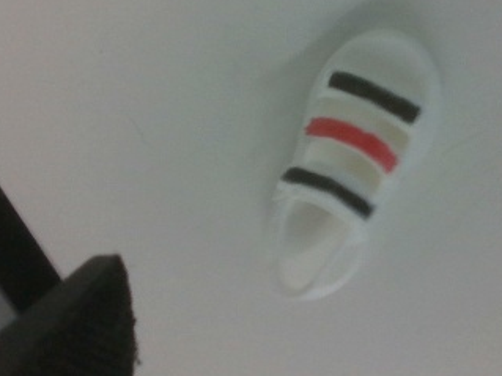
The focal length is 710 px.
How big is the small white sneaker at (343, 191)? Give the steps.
Real size ≈ 12.9 cm
Edges: (305, 298), (400, 33)
Size in the image = √((400 − 305)² + (298 − 33)²) = 282 px
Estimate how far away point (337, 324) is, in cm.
33.5
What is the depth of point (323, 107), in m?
0.298
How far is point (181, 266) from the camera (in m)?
0.356
